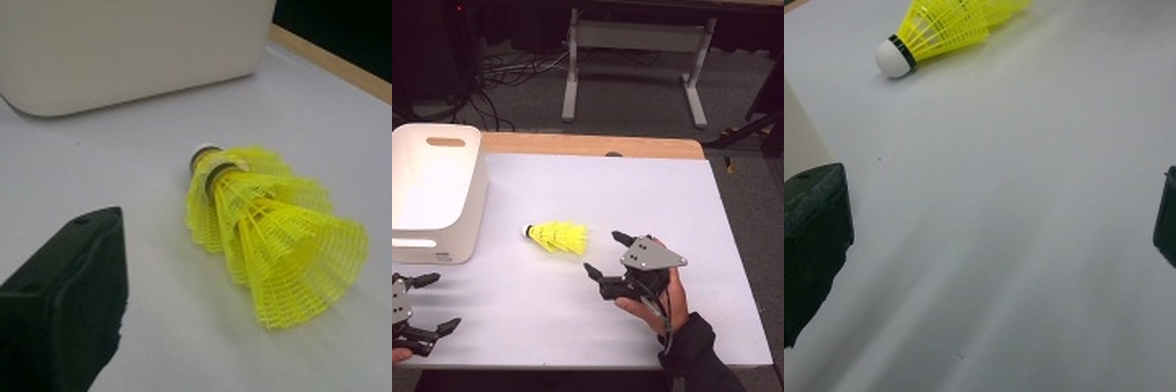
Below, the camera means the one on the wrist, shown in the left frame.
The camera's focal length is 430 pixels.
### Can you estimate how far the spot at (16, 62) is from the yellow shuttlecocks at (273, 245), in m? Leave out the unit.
0.219

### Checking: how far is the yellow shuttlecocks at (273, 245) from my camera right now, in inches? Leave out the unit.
7.4

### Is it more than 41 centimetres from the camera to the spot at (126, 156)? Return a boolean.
false

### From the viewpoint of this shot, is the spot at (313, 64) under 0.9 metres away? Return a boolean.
true

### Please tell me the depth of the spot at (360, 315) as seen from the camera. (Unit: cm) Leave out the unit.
21.8

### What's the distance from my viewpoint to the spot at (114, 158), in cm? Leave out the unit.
30.7

